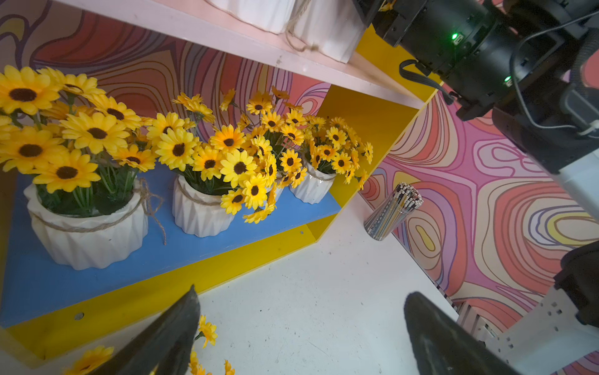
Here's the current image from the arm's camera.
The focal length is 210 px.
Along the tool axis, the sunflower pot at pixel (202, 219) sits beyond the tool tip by 16.9 cm.
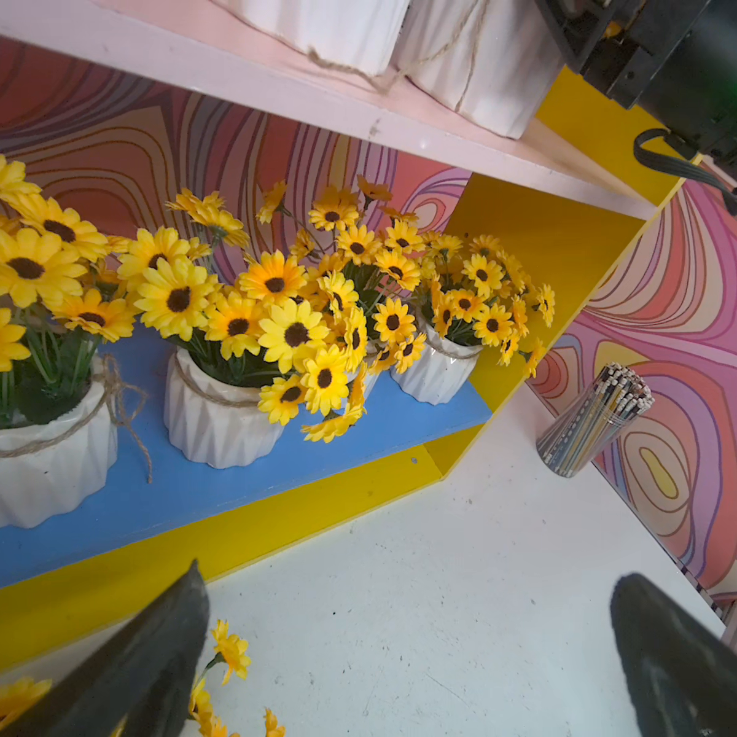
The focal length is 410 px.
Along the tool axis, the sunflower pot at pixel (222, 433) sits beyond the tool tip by 17.2 cm.
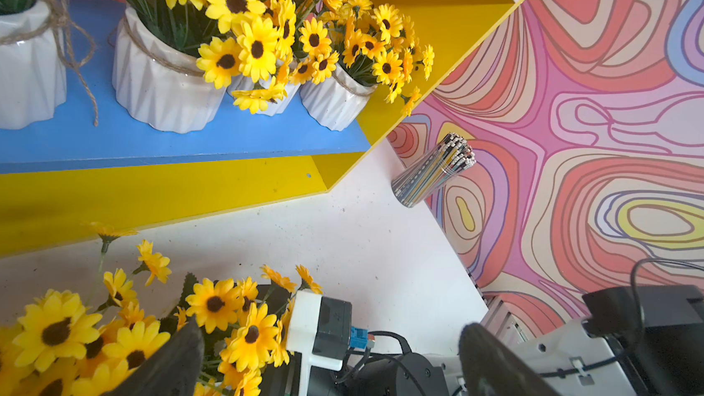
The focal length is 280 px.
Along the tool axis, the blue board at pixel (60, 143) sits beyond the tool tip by 13.2 cm.
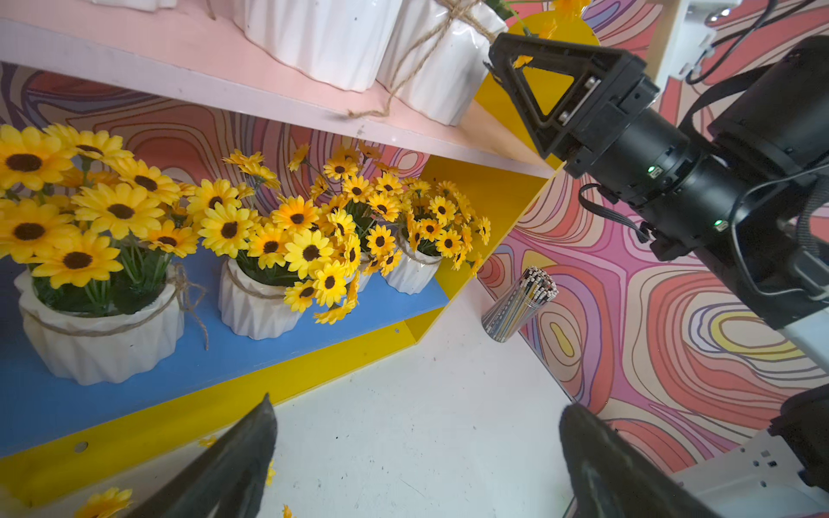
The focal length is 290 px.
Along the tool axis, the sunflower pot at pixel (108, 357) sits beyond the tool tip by 9.7 cm.
